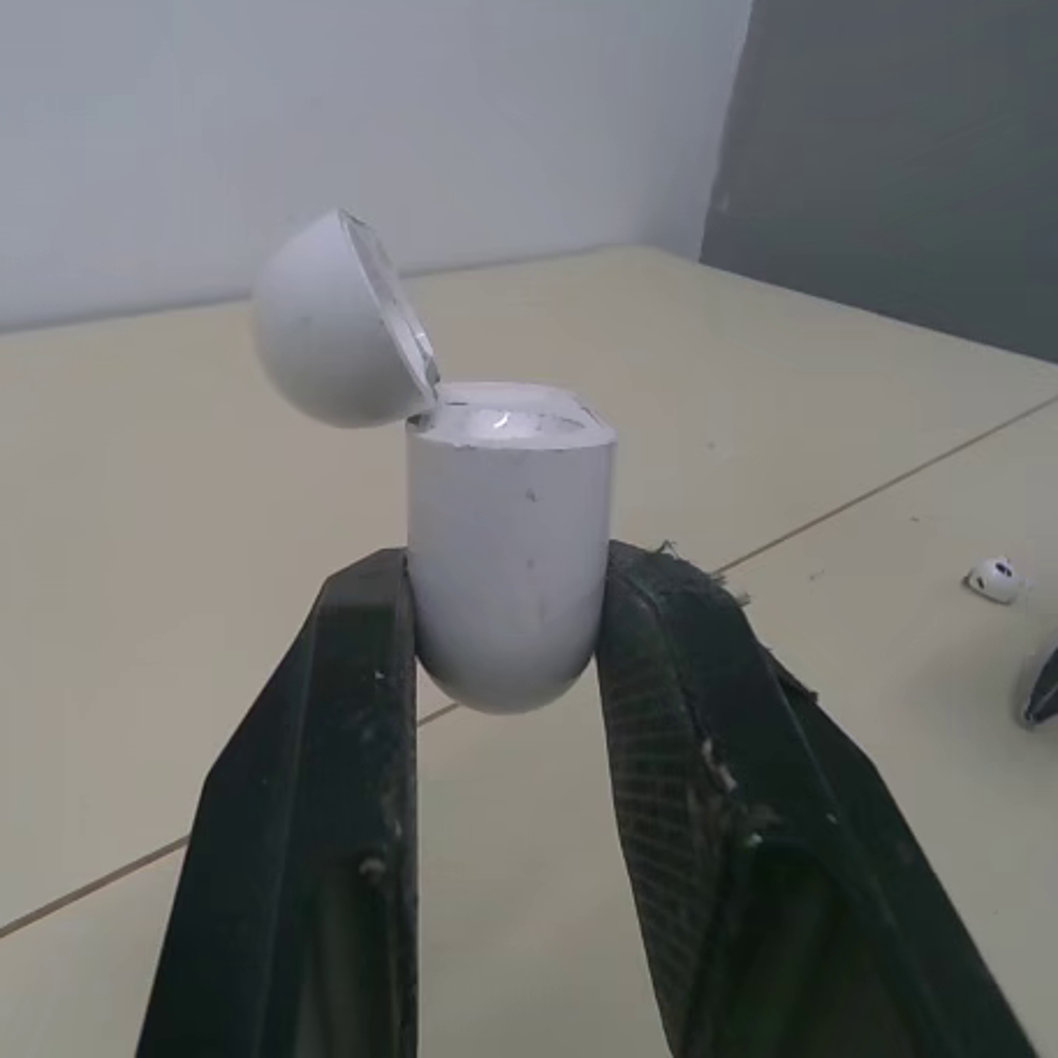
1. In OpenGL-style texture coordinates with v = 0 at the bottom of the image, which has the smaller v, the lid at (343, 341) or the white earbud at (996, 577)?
the white earbud
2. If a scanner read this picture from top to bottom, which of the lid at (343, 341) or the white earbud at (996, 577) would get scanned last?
the white earbud
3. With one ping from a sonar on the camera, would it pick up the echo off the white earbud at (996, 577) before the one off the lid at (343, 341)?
no
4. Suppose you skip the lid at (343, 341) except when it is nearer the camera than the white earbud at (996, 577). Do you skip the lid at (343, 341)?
no
